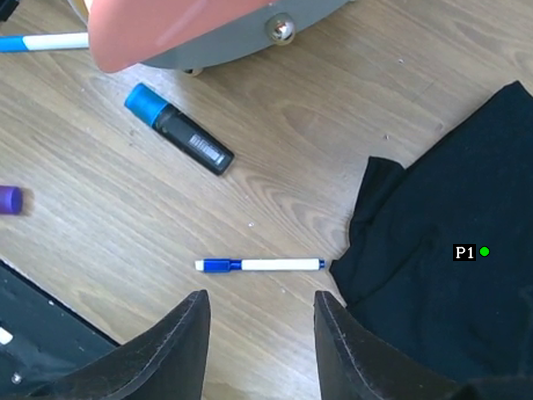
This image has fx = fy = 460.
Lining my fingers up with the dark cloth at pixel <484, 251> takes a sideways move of 0.176 m right.
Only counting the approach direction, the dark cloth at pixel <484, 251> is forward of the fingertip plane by 0.150 m.
